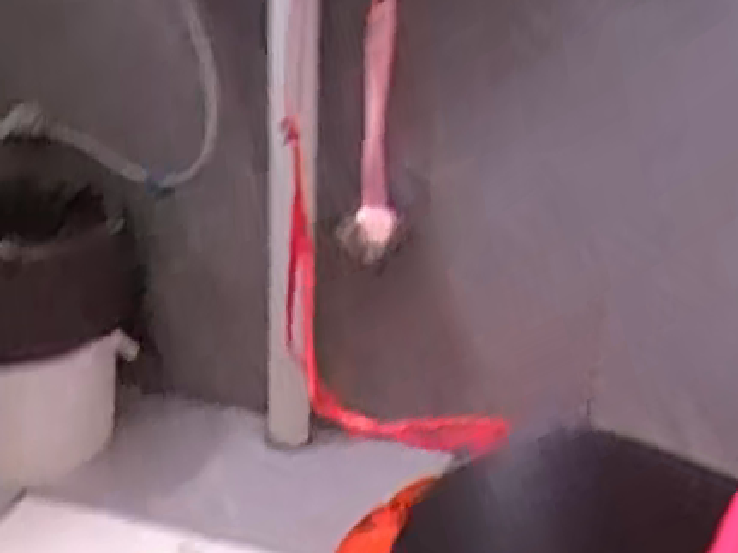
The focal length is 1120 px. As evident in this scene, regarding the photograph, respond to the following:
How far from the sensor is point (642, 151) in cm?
122.3

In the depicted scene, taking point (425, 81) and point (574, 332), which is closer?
point (425, 81)

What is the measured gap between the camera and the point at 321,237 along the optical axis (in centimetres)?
115.1

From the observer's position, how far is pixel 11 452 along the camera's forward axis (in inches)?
47.04

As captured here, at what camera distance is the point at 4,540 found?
3.451 ft

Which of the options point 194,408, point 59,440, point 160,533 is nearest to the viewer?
point 160,533

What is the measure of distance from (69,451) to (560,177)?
61.6 cm

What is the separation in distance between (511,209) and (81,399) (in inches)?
19.83

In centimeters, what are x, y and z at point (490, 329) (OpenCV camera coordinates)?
(13.6, 5.9, 125.2)

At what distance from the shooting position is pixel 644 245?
1.25m

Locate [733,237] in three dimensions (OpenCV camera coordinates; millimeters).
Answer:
(396, -43, 1222)

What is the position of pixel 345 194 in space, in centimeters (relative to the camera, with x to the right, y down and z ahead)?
(-2.5, -8.4, 115.1)

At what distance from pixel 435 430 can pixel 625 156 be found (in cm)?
41.3

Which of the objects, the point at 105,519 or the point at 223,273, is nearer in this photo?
the point at 105,519

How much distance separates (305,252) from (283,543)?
29.2 cm

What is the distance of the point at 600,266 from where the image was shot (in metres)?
1.25

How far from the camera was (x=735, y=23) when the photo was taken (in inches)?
46.36

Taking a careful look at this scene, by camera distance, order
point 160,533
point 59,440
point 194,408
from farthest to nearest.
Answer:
point 194,408
point 59,440
point 160,533

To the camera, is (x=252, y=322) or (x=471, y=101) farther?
(x=252, y=322)

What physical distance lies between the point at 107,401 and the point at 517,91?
54.8 cm

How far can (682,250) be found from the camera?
1.23 m

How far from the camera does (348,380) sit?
4.001 ft

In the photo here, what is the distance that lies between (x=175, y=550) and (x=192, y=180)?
395 mm
